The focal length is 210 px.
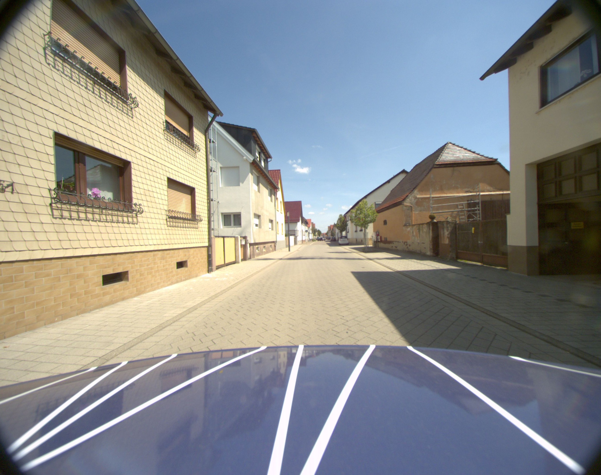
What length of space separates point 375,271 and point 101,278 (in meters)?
9.02

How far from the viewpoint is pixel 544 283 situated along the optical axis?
245 inches

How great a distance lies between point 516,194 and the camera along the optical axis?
281 inches

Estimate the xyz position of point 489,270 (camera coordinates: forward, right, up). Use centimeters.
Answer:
(825, 733, -121)

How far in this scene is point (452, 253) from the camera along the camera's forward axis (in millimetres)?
11140

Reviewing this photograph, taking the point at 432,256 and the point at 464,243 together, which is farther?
the point at 432,256

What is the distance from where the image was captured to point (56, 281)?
3.94 metres

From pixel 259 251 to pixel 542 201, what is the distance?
1559 cm

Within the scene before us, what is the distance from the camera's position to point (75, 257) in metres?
4.24

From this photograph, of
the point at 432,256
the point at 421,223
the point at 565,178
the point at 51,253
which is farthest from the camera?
the point at 421,223

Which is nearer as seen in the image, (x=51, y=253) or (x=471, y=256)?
(x=51, y=253)

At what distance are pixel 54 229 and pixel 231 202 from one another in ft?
36.8

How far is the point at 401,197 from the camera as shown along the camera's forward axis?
18278 millimetres

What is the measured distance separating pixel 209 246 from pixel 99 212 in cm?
449

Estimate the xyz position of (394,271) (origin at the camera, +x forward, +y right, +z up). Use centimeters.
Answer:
(923, 408, -136)

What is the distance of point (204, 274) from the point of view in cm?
901

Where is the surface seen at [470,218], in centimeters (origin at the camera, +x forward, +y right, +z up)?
(1649, 1322, 166)

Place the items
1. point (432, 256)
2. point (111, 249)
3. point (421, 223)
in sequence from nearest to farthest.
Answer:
1. point (111, 249)
2. point (432, 256)
3. point (421, 223)

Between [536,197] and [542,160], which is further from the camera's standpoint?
[536,197]

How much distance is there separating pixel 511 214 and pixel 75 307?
12406 mm

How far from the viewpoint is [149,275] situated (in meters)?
6.08

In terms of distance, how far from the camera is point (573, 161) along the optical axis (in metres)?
5.84

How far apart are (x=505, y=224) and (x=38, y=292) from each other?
43.4 feet
